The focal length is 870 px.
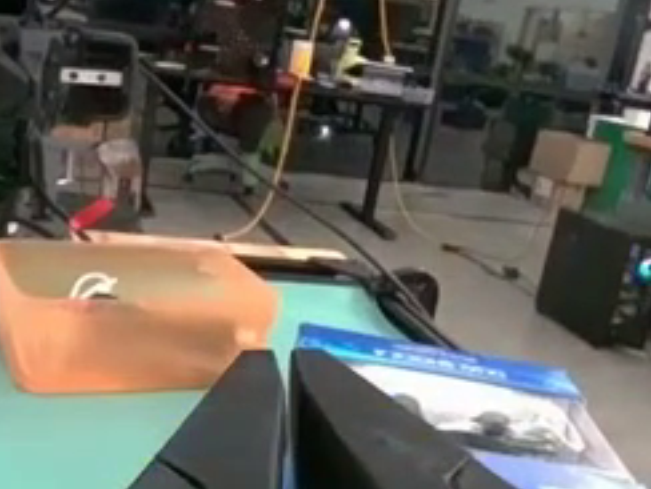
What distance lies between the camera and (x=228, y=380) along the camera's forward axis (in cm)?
9.1

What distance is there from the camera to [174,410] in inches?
20.98

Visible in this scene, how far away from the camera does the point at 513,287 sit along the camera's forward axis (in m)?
3.99

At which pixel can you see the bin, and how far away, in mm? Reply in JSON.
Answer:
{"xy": [145, 340], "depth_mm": 526}

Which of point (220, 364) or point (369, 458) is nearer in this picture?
point (369, 458)

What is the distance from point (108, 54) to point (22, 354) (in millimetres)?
244

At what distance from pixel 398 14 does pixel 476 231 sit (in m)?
1.26

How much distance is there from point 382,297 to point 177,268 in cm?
23.0

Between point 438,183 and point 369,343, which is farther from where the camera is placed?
point 438,183

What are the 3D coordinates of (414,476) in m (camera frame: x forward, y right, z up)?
(0.073, 0.007, -0.019)

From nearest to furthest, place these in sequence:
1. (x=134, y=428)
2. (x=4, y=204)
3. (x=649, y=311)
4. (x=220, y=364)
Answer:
(x=134, y=428)
(x=220, y=364)
(x=4, y=204)
(x=649, y=311)

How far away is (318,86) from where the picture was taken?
4062 mm

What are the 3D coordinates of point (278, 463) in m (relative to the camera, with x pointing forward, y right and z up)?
(0.075, -0.004, -0.019)

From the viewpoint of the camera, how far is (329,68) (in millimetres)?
4156

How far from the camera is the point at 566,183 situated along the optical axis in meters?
5.36

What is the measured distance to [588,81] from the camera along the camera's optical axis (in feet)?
18.12

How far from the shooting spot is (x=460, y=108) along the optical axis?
17.558 ft

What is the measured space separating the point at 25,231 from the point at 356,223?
3877 millimetres

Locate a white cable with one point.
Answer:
(84, 289)
